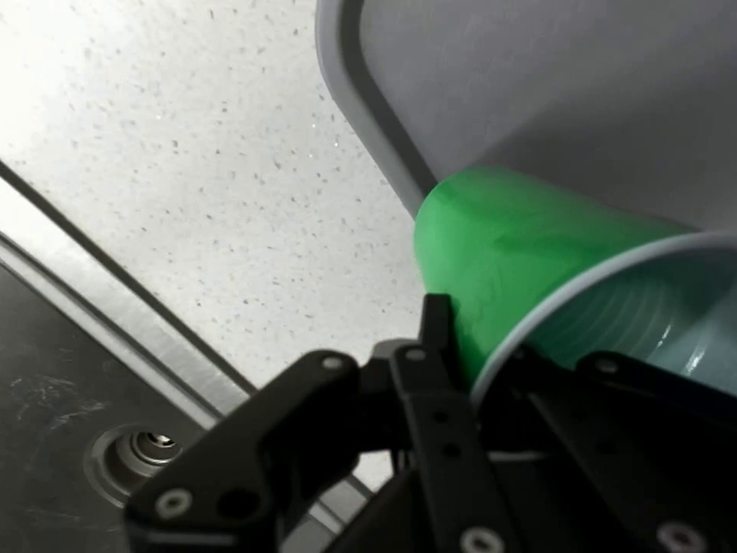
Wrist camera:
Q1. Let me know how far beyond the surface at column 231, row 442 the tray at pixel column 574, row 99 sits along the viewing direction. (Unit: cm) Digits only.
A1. 18.6

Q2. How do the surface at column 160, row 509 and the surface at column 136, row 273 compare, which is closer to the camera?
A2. surface at column 160, row 509

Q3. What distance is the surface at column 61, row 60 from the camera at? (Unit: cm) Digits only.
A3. 26.1

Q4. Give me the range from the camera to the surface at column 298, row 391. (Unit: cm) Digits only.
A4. 11.3

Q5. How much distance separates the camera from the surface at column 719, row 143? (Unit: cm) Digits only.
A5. 29.7

